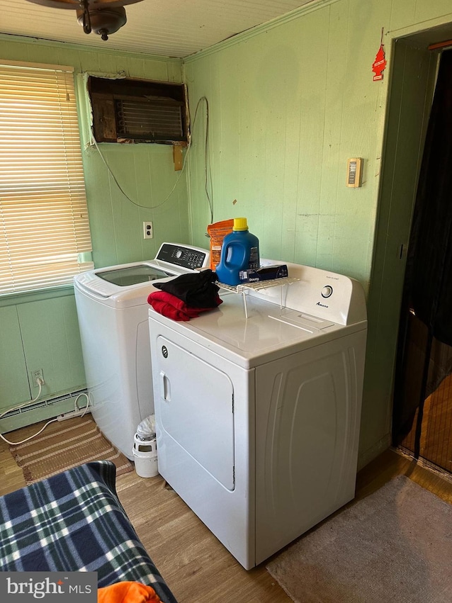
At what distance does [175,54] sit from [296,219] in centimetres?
135

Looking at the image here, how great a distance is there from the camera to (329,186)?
1923 mm

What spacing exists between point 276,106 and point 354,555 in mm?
2096

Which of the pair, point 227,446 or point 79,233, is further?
point 79,233

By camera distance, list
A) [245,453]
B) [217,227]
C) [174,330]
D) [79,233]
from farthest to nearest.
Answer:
[79,233]
[217,227]
[174,330]
[245,453]

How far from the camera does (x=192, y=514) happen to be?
1.96 meters

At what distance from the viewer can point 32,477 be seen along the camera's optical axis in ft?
7.20

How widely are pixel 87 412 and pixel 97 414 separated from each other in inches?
10.9

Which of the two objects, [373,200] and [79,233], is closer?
[373,200]

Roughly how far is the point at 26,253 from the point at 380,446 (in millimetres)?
2296

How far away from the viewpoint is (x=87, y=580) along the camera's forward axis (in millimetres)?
837

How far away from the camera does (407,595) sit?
5.09 ft

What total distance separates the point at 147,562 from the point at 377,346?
1527 mm

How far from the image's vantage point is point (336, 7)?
5.66 feet

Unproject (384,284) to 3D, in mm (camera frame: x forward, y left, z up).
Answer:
(1964, -753, 81)

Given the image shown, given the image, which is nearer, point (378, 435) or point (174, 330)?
point (174, 330)

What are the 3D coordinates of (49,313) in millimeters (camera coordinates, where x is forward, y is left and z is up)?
(2566, 1094, -75)

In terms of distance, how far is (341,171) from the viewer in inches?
73.0

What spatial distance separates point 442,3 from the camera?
143cm

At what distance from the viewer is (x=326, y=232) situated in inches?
77.9

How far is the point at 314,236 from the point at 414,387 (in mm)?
965

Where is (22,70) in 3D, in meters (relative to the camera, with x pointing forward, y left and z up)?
(2.19, 1.08, 1.23)

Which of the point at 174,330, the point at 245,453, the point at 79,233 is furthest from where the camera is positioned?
the point at 79,233
